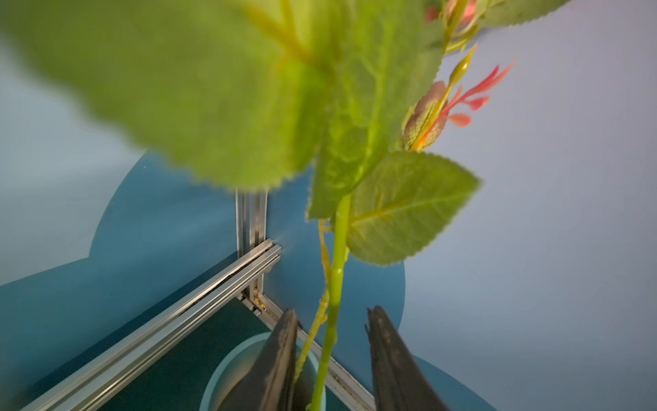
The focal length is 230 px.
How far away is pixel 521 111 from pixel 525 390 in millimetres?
240

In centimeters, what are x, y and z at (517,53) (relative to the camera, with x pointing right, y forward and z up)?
(13.0, 15.7, 8.9)

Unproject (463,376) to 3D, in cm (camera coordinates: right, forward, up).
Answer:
(14.9, 25.3, -18.8)

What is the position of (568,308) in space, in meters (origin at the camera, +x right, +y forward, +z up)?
(0.190, 0.182, -0.085)

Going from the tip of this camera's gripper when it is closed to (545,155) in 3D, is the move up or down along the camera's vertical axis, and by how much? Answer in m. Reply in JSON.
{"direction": "up", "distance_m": 0.076}

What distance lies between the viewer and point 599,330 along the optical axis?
0.572ft

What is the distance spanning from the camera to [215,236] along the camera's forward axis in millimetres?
328

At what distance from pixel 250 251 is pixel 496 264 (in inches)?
12.66

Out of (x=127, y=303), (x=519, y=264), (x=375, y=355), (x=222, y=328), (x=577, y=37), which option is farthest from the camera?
(x=222, y=328)

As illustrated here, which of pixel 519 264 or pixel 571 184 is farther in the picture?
pixel 519 264

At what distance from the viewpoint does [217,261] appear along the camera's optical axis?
0.349 m

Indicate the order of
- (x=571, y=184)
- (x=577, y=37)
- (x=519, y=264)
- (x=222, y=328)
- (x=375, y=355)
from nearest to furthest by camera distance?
(x=375, y=355) → (x=577, y=37) → (x=571, y=184) → (x=519, y=264) → (x=222, y=328)

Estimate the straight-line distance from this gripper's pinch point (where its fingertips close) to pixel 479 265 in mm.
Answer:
179

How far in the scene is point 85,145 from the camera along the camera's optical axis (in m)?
0.186

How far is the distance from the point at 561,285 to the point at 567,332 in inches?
1.56

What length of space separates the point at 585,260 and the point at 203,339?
1.466ft

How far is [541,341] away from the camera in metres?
0.200

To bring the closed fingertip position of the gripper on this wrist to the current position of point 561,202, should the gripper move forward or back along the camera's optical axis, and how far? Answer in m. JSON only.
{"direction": "forward", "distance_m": 0.072}

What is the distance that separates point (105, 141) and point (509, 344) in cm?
39.8

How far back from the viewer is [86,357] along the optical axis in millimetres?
253

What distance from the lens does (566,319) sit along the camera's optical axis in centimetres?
18.5

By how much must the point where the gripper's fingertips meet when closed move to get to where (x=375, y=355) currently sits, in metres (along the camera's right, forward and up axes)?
(0.011, -0.015, -0.001)

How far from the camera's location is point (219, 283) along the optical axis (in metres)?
0.338

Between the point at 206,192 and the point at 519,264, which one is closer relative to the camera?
the point at 519,264

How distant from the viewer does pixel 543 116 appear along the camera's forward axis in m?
0.159

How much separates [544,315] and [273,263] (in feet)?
1.079

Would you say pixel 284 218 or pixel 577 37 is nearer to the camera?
pixel 577 37
